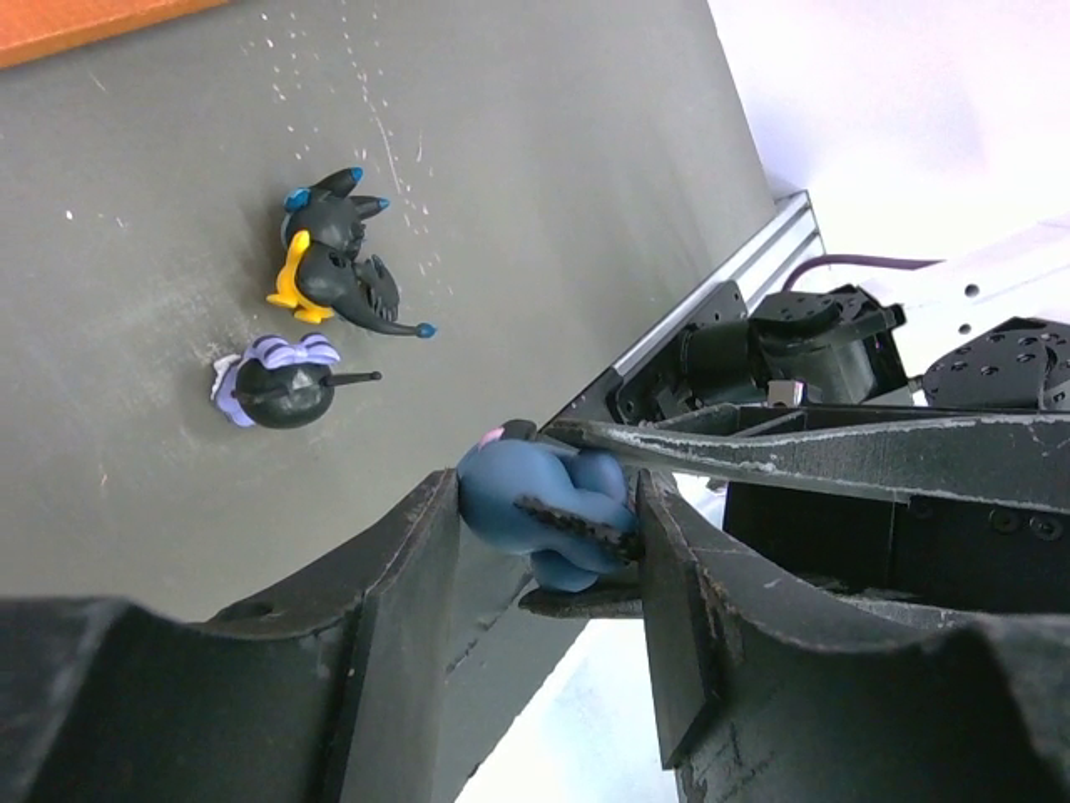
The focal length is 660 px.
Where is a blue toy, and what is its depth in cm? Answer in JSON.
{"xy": [537, 501], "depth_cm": 13.2}
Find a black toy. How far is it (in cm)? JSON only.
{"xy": [280, 385], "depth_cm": 24.0}
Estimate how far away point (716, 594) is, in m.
0.079
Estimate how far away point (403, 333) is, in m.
0.280
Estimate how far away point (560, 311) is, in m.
0.416
